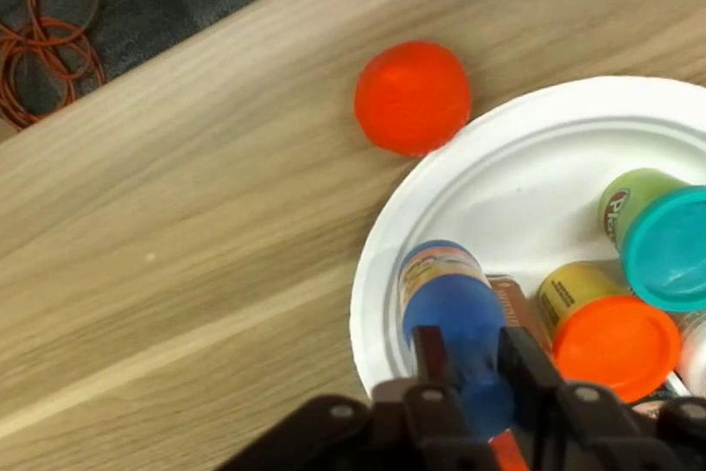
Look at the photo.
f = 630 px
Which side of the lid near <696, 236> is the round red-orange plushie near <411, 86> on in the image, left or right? left
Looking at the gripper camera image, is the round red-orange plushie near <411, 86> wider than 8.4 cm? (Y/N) N
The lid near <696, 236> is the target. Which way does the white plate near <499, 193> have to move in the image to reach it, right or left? right
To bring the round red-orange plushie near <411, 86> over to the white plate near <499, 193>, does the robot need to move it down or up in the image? down
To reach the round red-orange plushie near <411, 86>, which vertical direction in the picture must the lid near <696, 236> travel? up
